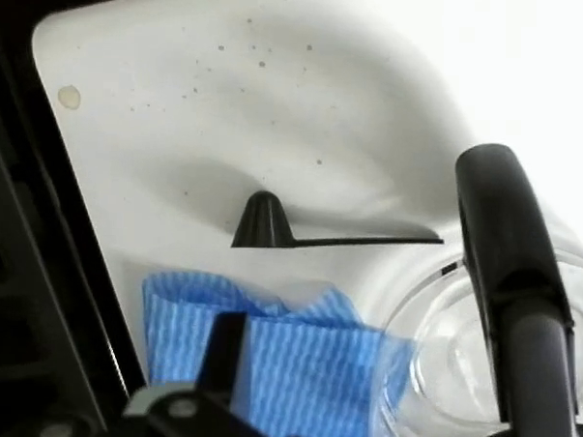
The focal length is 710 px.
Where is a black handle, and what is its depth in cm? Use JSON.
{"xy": [509, 249], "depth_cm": 26.1}
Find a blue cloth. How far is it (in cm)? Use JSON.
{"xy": [310, 344], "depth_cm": 40.8}
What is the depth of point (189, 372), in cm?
42.2
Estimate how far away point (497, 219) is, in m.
0.278
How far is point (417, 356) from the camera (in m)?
0.411
